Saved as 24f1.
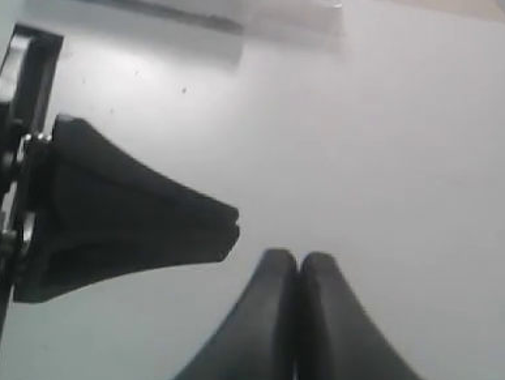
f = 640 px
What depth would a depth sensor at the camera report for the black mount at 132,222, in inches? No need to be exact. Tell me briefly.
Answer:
About 9 in from the camera.
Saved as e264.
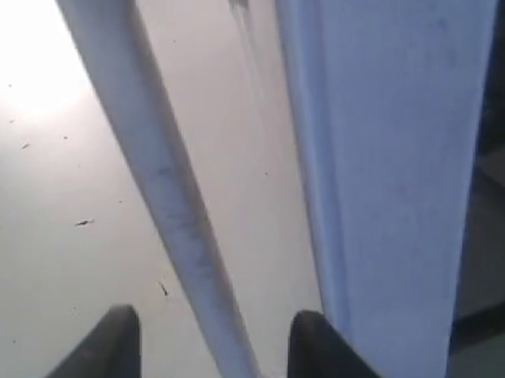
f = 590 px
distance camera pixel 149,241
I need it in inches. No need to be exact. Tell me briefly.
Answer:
Somewhere near 14 in.
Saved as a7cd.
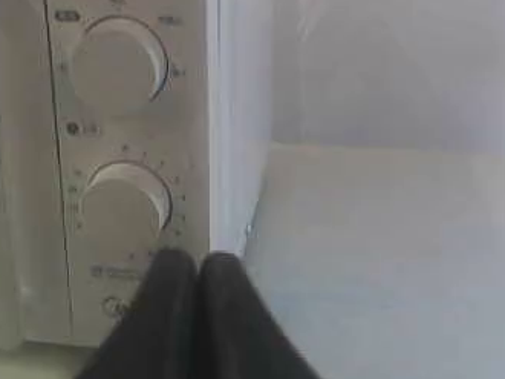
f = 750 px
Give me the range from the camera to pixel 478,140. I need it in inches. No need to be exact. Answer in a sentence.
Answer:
I'd estimate 25 in.
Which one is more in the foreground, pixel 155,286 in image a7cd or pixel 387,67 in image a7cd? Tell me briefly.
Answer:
pixel 155,286 in image a7cd
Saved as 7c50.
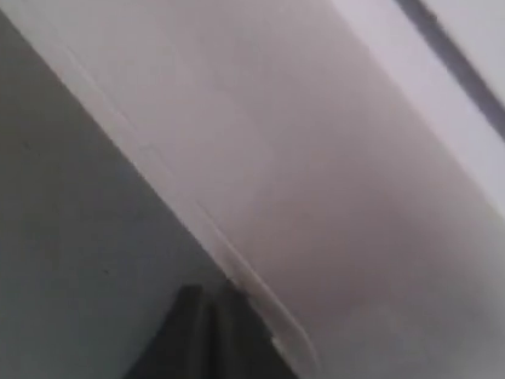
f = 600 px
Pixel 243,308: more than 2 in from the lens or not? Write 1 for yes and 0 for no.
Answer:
1
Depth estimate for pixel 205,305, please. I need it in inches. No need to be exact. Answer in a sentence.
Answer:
The camera is 4 in from pixel 205,305.
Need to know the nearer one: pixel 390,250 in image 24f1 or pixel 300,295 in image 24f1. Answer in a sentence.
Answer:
That's pixel 300,295 in image 24f1.
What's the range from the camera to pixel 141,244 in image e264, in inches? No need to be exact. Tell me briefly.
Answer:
Looks like 14 in.
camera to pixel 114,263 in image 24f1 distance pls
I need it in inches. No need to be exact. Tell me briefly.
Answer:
Roughly 9 in.
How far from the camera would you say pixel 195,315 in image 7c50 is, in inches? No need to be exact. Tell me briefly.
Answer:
Looks like 4 in.
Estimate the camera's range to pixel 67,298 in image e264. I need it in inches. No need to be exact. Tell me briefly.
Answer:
Depth: 13 in.
